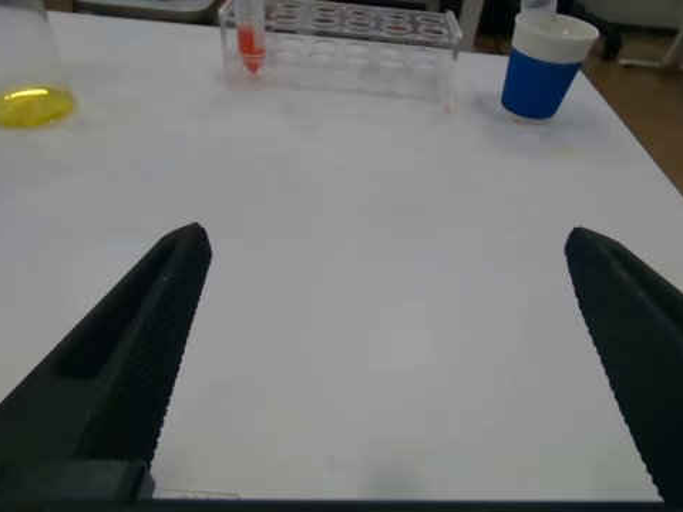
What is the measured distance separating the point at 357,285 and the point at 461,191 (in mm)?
143

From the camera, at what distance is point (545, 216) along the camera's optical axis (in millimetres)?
367

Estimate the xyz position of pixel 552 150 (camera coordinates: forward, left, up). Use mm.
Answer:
(445, -207, 103)

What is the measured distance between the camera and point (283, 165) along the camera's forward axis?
1.303 feet

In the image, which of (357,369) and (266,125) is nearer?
(357,369)

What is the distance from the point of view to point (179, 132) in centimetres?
42.5

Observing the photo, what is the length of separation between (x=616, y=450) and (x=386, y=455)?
0.121 metres

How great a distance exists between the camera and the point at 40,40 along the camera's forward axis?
1.277ft

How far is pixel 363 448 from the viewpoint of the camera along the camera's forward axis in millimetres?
226

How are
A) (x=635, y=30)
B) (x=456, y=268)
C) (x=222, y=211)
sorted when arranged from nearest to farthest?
(x=456, y=268)
(x=222, y=211)
(x=635, y=30)

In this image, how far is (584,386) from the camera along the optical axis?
257 millimetres

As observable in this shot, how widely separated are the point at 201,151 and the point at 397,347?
9.92 inches

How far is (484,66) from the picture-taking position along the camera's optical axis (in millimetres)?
588

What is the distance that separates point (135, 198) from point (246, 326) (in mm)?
154

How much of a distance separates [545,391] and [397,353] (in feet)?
0.279

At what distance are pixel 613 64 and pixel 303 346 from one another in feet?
10.372

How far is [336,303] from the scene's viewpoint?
0.291 meters

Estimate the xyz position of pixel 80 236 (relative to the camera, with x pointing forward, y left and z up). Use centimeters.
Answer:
(31.9, 17.9, 1.3)

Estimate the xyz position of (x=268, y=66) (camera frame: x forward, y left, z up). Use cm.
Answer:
(49.5, 7.8, 20.2)

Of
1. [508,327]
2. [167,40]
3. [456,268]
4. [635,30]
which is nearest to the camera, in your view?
[508,327]

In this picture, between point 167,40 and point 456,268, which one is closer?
point 456,268

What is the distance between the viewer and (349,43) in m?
0.479

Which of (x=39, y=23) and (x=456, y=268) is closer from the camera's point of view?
(x=456, y=268)
